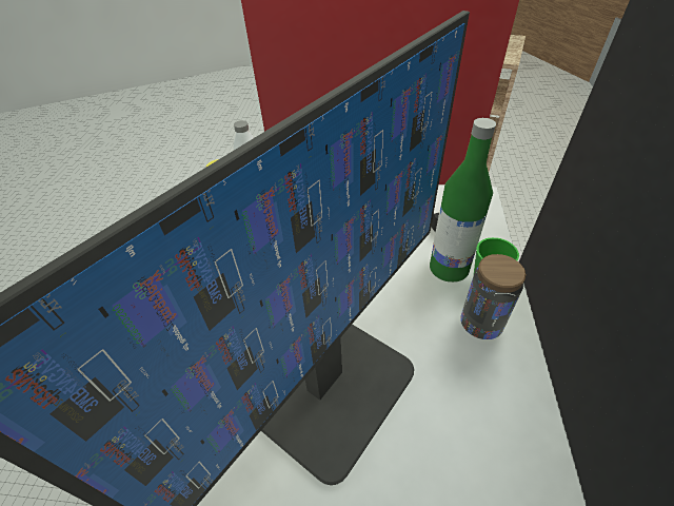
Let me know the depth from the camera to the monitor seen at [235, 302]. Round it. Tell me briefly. About 31 centimetres.
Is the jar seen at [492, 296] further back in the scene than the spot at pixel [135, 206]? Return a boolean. false
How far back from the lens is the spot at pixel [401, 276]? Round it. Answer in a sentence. The spot at pixel [401, 276] sits about 77 centimetres away.
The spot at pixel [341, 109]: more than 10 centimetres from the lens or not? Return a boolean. true
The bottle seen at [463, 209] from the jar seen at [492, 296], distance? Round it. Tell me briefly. About 14 centimetres.
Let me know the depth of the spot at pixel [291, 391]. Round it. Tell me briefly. Approximately 47 centimetres.
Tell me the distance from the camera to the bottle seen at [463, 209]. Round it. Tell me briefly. Close to 63 centimetres.
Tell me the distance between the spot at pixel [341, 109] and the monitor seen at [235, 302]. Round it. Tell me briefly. Roughly 17 centimetres in a straight line.
